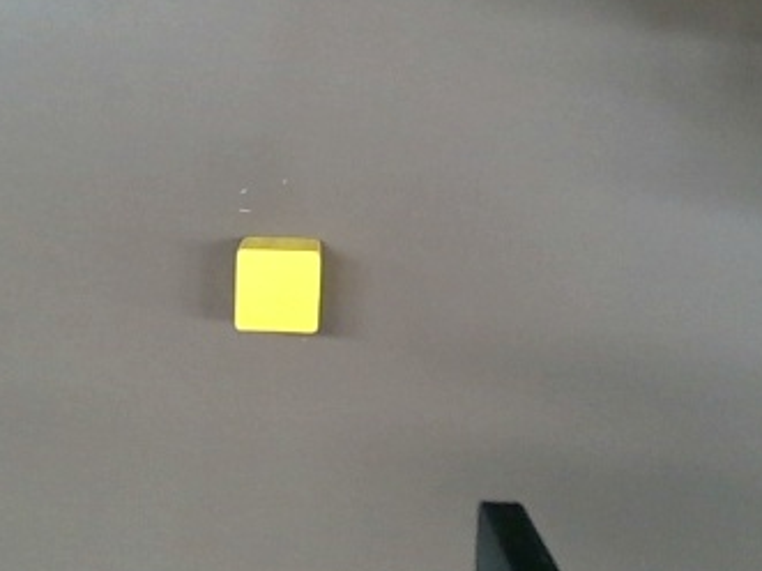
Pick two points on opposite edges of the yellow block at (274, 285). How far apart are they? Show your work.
Physical size ≈ 5.0 cm
Edges: (235, 285), (321, 285)
Apparent size = 321 - 235 = 86 px
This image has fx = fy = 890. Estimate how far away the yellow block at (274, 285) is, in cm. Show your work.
Distance from the camera = focal length × physical size / apparent size = 890 × 5.0 / 86 = 51.7 cm
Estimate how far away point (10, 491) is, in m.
0.603
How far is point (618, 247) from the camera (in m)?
0.561
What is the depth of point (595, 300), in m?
0.566
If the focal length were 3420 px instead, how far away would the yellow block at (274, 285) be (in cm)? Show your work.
Distance from the camera = focal length × physical size / apparent size = 3420 × 5.0 / 86 = 198.8 cm
